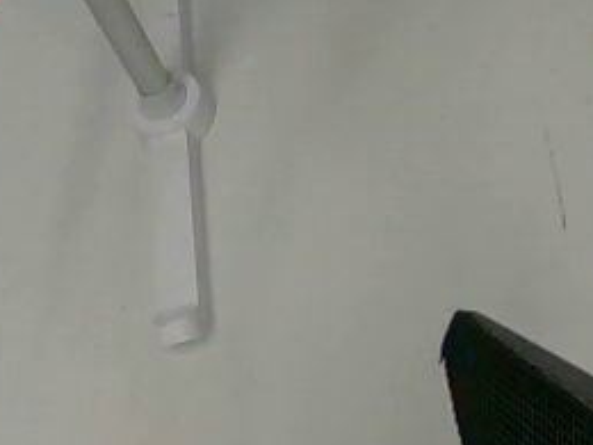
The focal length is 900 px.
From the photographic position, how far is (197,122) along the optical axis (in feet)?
2.023

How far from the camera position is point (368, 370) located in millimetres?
498

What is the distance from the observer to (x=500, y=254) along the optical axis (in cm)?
50.7

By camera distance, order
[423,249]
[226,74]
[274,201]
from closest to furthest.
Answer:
[423,249]
[274,201]
[226,74]

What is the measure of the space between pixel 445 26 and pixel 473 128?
0.086 m

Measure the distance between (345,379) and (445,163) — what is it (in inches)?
5.73

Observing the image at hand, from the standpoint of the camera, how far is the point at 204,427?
1.683 feet

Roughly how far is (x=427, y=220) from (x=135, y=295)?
192 millimetres

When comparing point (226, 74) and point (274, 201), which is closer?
point (274, 201)

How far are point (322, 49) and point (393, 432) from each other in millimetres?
278

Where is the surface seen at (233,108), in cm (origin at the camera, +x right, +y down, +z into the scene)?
(-4.5, -8.0, 62.7)

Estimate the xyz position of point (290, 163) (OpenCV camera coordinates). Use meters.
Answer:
(-0.005, -0.039, 0.587)

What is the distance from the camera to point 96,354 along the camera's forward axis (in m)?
0.562

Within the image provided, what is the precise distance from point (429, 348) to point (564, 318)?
70mm

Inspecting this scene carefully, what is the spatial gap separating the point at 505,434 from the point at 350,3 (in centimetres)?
54.1

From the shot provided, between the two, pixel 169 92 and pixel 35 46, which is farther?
pixel 35 46

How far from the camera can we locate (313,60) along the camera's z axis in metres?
0.624

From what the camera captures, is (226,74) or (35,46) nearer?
(226,74)

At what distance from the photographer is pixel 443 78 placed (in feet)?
1.900

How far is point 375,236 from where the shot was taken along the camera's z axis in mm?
539

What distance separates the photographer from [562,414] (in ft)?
0.363

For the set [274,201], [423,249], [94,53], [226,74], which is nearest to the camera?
[423,249]

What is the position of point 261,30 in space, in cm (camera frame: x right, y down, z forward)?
(-2.7, -14.0, 65.6)
